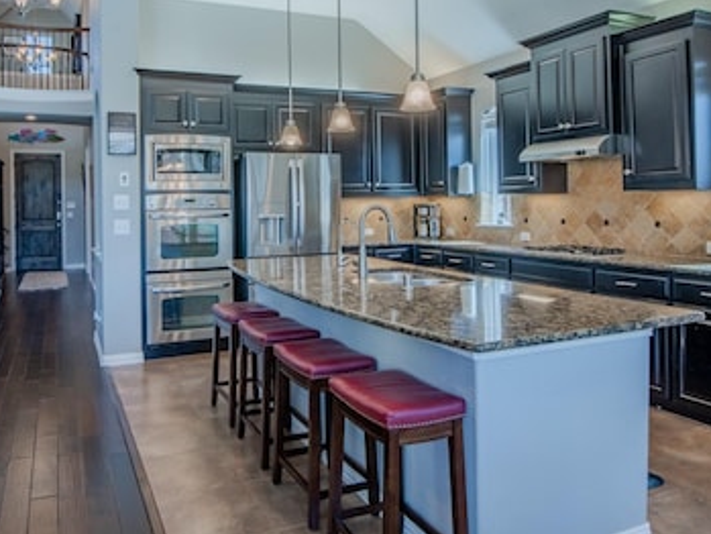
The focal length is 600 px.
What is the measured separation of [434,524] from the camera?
2.38 m

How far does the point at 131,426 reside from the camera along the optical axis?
365cm

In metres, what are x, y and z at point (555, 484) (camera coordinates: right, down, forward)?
(0.70, 0.76, 2.29)

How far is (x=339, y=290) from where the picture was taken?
9.36ft

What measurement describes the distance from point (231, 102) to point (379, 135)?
1737 millimetres

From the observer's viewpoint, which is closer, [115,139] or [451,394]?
[451,394]

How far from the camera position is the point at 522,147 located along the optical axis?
209 inches

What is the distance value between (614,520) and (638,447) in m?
0.29

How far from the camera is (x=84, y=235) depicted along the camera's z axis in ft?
39.5

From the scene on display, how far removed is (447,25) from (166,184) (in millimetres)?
3283

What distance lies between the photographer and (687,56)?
399 cm

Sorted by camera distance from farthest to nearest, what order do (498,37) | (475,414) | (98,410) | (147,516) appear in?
(498,37), (98,410), (147,516), (475,414)

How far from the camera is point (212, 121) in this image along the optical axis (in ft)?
17.4

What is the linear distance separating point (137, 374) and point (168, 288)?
786 mm

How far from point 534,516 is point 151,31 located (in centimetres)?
530

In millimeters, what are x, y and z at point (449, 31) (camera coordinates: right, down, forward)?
(964, -2455, 6076)

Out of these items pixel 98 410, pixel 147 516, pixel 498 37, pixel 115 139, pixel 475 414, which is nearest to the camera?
pixel 475 414

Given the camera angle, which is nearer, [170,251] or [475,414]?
[475,414]

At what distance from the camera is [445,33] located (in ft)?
20.2

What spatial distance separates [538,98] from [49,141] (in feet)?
32.9

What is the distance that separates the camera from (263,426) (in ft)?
10.2

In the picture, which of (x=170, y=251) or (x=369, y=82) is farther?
(x=369, y=82)

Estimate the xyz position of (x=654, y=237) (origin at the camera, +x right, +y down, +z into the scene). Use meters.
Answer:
(2.23, -0.25, 4.71)
